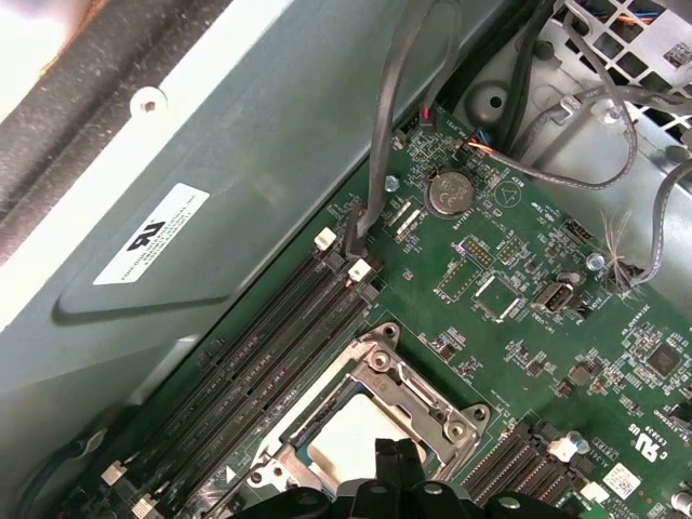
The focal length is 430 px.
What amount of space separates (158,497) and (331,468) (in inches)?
3.16

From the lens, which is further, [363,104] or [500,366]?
[500,366]

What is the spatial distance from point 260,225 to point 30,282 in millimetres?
101

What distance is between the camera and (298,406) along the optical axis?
0.201 m

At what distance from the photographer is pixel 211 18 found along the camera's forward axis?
0.057 m

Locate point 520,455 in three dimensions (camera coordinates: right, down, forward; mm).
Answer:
(78, 86, 190)

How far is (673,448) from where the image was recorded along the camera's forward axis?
0.190 metres

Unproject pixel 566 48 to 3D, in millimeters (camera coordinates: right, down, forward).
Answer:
(106, -105, 205)

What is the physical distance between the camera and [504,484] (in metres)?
0.190

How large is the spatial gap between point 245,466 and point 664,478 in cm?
19.1

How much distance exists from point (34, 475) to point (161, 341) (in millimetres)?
77

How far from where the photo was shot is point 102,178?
57 mm

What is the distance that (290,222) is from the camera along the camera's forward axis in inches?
7.44

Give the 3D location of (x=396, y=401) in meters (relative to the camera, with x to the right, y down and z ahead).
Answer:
(0.022, 0.061, 0.192)

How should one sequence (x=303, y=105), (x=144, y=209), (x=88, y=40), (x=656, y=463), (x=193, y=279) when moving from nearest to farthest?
(x=88, y=40) → (x=144, y=209) → (x=303, y=105) → (x=193, y=279) → (x=656, y=463)

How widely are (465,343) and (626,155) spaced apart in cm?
12.4

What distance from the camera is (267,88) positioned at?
0.091 meters

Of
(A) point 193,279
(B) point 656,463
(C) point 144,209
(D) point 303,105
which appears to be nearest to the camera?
(C) point 144,209

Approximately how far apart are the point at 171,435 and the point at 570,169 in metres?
0.236

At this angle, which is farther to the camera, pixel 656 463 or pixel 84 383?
pixel 656 463

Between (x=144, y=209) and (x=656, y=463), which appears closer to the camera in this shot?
(x=144, y=209)

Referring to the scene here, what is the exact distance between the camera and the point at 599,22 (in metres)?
0.179

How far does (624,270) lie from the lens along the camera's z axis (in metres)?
0.178
